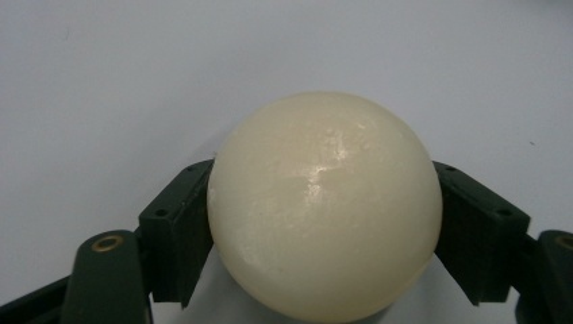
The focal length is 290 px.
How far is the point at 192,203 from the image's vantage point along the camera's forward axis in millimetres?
73

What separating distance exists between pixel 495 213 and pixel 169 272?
7.5 cm

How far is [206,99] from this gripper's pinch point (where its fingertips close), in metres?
0.06

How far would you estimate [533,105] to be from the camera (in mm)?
130

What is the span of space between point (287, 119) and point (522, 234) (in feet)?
0.20

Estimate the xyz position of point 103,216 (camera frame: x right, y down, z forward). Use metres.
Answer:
(-0.070, 0.021, 0.112)

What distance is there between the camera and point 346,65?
140 millimetres

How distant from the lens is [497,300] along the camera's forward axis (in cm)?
6.9

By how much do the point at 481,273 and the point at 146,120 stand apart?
0.13 meters

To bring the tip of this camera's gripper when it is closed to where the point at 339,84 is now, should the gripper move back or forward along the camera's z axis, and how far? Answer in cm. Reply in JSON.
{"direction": "forward", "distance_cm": 2.2}

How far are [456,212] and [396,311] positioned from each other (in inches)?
1.72

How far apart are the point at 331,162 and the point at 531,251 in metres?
0.05

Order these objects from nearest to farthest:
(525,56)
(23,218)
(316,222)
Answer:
(316,222) → (23,218) → (525,56)

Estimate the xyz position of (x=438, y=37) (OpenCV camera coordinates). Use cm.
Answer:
(7.6, -6.3, 14.7)

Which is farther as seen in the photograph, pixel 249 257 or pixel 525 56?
pixel 525 56

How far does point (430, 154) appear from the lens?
122 mm

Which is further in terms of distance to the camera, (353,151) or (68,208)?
(68,208)

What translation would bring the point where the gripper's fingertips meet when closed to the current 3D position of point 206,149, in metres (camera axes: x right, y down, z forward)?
(-0.043, -0.013, 0.009)

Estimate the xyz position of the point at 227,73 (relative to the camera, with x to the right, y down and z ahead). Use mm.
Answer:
(-28, -42, 138)

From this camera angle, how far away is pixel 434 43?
145 mm

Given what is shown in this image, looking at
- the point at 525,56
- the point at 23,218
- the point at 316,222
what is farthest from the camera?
the point at 525,56

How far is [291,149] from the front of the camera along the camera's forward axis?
0.237ft

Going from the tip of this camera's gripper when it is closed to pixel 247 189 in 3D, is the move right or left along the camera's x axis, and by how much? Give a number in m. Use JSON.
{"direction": "left", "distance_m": 0.019}

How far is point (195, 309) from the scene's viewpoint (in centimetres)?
9.9

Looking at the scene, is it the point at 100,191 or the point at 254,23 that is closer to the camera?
the point at 100,191

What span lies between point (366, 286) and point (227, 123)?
88 millimetres

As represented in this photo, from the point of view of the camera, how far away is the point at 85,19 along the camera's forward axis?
154 mm
